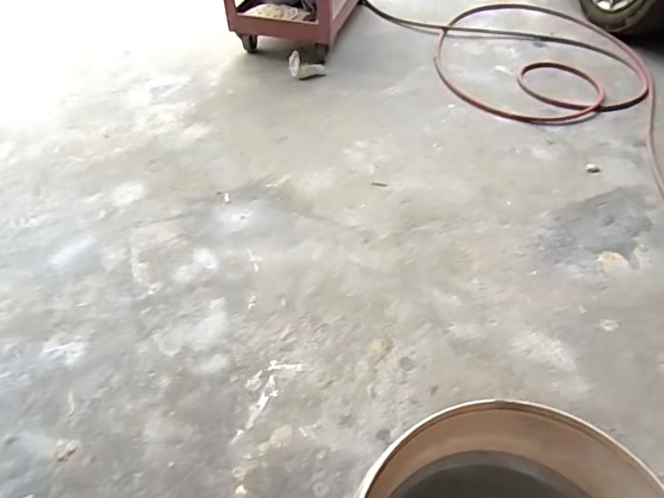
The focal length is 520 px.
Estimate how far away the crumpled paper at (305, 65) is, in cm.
166.5
